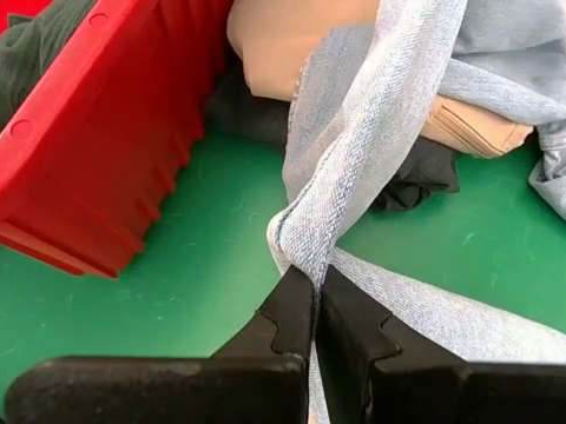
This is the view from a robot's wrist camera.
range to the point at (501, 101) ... 30.3 centimeters
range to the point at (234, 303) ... 33.5 centimeters
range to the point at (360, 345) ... 6.2 centimeters
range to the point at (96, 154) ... 22.8 centimeters
